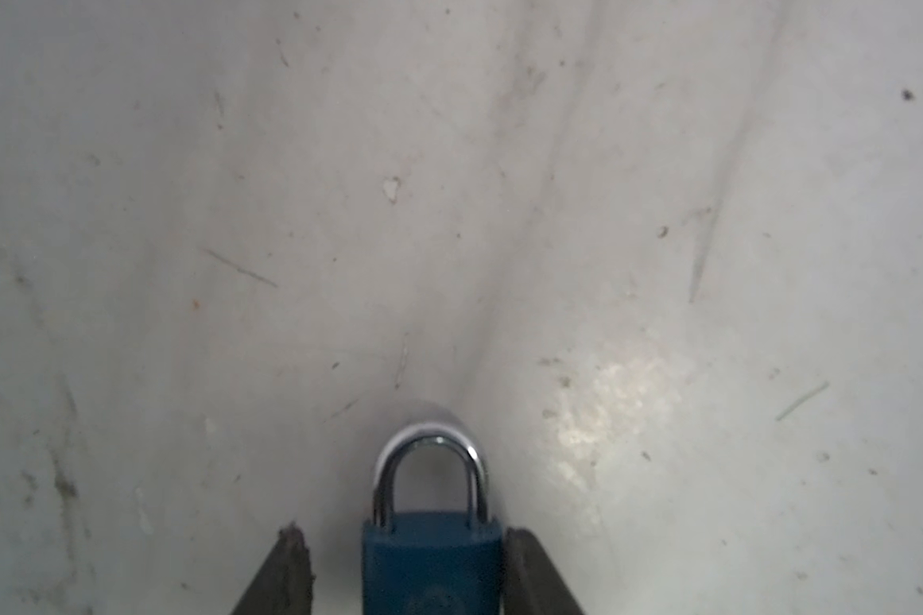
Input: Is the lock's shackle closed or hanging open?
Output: The shackle looks closed, with both ends going into the body.
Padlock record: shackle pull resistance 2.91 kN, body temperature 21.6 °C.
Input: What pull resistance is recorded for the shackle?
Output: 2.91 kN
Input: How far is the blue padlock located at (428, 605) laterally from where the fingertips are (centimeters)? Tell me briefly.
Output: I'd say 0.4cm right.
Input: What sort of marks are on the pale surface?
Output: Scratches, dark specks and smudgy streaks
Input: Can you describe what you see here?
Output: A padlock with a blue body and a shiny silver shackle sits at the bottom of the view, between two dark gripper fingers. The rest is a pale, scuffed surface with specks, scratches and a bright patch of reflected light.
